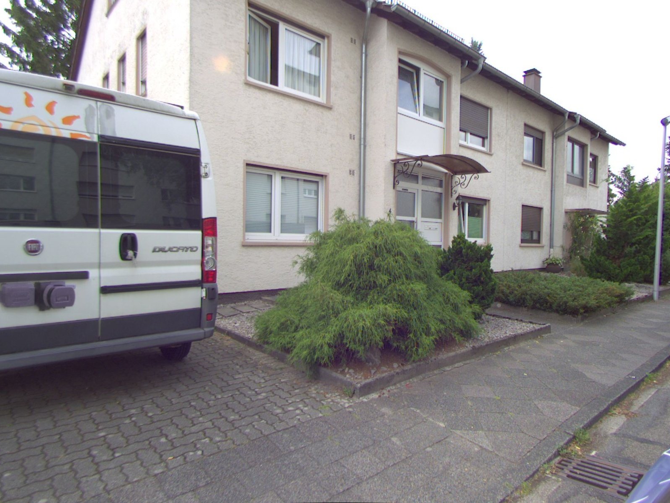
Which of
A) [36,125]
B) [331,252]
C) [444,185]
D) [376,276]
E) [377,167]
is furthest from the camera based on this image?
[444,185]

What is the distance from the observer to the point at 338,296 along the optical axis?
4.23m

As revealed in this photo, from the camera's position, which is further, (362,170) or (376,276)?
(362,170)

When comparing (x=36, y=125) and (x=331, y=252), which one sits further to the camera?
(x=331, y=252)

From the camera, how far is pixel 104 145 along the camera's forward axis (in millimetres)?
3380

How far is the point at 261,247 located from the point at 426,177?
509 centimetres

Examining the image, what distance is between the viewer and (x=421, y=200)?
9.72 metres

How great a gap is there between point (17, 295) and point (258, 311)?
154 inches

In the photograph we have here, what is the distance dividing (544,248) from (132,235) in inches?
601

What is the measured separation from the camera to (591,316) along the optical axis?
7.58 metres

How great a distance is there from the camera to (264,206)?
7909 millimetres

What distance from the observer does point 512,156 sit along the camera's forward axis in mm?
13643

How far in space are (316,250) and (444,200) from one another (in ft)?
19.9

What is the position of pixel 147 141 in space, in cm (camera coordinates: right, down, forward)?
(-160, -90, 358)

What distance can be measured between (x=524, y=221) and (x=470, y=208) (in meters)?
1.99

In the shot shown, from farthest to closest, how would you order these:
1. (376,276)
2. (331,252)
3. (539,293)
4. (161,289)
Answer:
(539,293), (331,252), (376,276), (161,289)

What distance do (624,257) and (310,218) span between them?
9488 millimetres

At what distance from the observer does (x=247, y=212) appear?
766 centimetres

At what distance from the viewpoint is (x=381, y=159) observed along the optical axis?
876cm

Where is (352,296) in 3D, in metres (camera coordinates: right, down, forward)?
(0.19, 0.46, 4.40)

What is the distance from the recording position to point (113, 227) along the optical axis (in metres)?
3.44

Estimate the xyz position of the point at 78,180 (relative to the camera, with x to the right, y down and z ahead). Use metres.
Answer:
(-1.99, -0.53, 3.27)

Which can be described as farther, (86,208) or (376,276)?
(376,276)
